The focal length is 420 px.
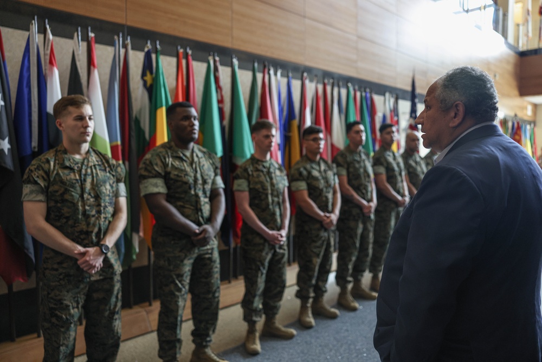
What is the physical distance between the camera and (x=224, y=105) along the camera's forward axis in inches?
135

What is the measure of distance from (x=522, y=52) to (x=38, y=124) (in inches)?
452

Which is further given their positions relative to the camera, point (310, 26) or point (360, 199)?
point (310, 26)

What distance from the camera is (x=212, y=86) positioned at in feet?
10.7

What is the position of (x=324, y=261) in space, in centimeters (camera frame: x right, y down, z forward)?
(42, 63, 325)

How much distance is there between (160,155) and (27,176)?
2.19 feet

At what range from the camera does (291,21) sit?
4352 mm

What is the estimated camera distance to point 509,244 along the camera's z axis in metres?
0.95

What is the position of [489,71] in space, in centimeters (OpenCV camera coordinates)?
(471, -234, 894)

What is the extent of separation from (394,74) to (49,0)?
15.2 ft

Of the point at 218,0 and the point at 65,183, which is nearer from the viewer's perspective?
the point at 65,183

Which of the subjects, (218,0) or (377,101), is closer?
(218,0)

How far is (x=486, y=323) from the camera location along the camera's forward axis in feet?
3.16

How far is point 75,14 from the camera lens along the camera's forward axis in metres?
2.70

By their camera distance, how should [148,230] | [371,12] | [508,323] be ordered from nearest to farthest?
[508,323] < [148,230] < [371,12]

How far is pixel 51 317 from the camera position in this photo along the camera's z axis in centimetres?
185

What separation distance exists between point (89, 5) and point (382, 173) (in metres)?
2.85

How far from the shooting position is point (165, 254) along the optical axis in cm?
225

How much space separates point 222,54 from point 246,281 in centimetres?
202

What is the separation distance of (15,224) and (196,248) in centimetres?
95

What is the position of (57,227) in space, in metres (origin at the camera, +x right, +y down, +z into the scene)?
(-0.98, 0.21, 1.90)

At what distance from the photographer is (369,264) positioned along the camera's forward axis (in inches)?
159

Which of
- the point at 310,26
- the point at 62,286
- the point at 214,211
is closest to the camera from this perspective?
the point at 62,286
